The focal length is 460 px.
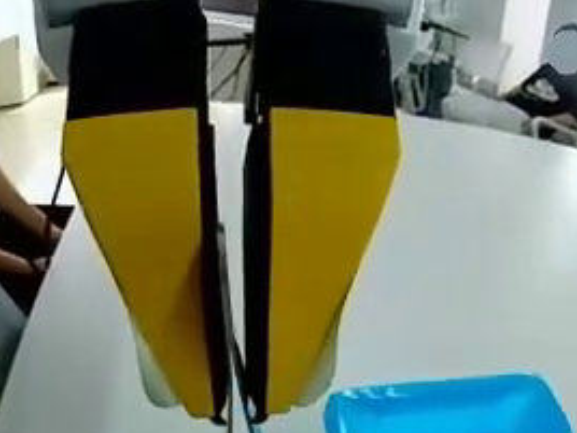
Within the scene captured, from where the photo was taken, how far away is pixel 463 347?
290mm

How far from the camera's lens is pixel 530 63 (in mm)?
3444

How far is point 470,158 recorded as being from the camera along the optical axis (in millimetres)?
661

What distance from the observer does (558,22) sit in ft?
10.851

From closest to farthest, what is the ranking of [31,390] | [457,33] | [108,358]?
[31,390]
[108,358]
[457,33]

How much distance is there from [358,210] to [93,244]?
1.124 ft

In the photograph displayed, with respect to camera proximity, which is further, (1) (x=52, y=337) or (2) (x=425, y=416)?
(1) (x=52, y=337)

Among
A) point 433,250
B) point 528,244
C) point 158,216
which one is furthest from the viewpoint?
point 528,244

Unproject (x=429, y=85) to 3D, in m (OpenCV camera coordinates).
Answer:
(0.775, -0.757, 2.392)

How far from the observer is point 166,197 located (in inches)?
2.41

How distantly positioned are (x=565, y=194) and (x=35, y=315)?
690mm

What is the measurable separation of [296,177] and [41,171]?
258.4cm

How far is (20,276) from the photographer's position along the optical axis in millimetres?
704

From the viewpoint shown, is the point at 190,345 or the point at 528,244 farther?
the point at 528,244

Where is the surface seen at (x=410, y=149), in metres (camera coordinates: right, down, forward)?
(0.177, -0.103, 0.650)

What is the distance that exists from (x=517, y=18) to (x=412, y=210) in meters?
4.074

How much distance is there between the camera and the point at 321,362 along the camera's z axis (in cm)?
6.5

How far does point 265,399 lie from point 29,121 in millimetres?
3715

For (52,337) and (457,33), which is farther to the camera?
(457,33)

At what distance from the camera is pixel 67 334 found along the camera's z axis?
264 mm

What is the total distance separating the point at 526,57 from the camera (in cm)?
347.7

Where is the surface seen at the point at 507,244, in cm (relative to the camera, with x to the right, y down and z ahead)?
(22.6, 2.0, 43.4)

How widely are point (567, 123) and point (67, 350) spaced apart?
2.360 metres
